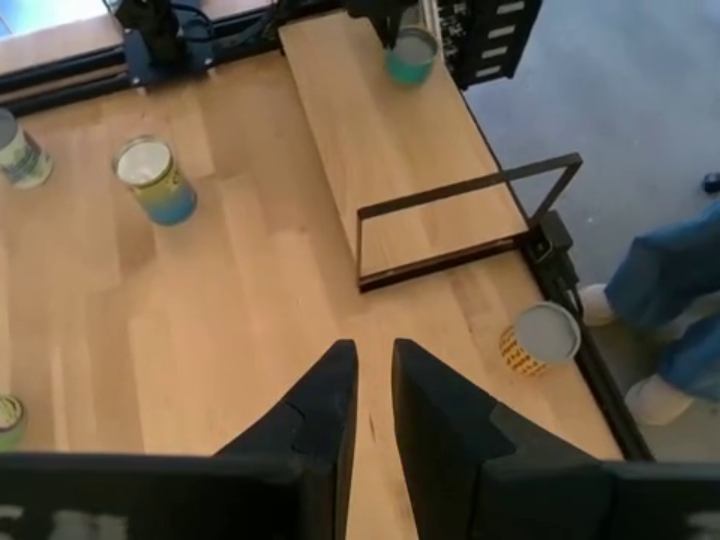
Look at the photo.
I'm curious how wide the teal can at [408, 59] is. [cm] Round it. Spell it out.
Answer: five centimetres
